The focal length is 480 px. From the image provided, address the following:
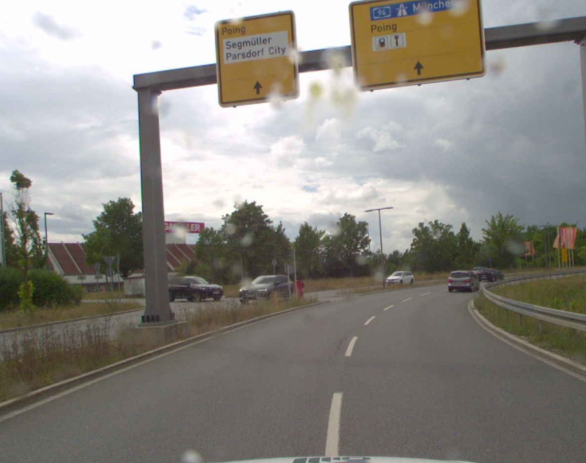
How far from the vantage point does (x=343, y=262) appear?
68115 millimetres

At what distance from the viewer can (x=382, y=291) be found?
36.2 metres

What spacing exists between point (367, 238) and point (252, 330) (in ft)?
193

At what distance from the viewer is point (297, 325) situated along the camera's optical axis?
14636 millimetres

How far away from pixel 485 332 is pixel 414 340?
2.81 meters

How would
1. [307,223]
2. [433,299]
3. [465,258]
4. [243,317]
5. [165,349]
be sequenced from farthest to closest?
1. [465,258]
2. [307,223]
3. [433,299]
4. [243,317]
5. [165,349]

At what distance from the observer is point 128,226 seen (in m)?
60.0

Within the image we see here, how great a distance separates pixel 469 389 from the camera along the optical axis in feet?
19.9

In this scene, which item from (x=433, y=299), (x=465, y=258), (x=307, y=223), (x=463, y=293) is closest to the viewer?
(x=433, y=299)

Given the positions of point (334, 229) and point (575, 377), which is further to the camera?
point (334, 229)

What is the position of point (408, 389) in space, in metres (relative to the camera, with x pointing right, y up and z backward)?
(1.60, -2.14, -6.28)

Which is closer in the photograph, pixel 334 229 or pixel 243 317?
pixel 243 317

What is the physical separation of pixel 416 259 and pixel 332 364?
70.8 m

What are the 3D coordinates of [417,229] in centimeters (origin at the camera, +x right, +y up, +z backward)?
(2018, 29, -7543)

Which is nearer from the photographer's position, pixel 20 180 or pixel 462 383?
pixel 462 383

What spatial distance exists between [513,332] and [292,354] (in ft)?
19.7

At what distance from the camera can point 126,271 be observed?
60.8 metres

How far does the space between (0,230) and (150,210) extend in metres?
23.1

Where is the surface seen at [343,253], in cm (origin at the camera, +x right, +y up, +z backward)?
(741, -322, -6744)

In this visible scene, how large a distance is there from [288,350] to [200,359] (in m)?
1.83

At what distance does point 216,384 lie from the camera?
6736 mm

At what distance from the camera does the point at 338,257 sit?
68.6 meters

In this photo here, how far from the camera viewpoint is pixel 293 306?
21776 millimetres
